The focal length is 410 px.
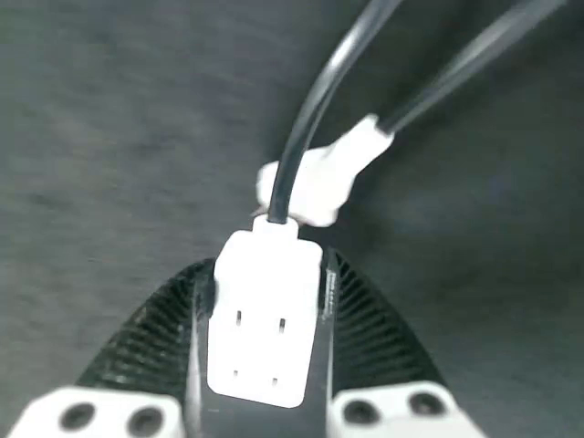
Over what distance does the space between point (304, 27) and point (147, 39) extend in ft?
0.141

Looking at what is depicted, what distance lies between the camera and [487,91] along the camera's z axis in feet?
0.378

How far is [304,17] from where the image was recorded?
0.359 feet

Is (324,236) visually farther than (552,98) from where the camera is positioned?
Yes

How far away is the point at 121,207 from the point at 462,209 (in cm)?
11.7

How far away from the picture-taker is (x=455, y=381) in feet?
0.618

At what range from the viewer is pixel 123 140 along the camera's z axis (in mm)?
132

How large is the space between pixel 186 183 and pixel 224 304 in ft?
0.143

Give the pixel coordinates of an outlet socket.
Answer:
(264, 342)

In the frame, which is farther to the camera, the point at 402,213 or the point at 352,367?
the point at 402,213

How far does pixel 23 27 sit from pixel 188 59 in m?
0.046

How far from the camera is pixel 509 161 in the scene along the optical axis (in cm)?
12.8

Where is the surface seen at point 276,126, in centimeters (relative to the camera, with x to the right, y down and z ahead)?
(-0.3, -2.7, 12.7)

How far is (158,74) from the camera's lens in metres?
0.120

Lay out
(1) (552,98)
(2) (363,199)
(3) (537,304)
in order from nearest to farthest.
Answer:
(1) (552,98)
(2) (363,199)
(3) (537,304)

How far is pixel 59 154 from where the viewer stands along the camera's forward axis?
13.6 centimetres

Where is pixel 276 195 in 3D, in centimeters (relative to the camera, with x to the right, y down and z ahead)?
(-0.3, -0.5, 11.7)

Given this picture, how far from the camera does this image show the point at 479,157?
12.8 centimetres
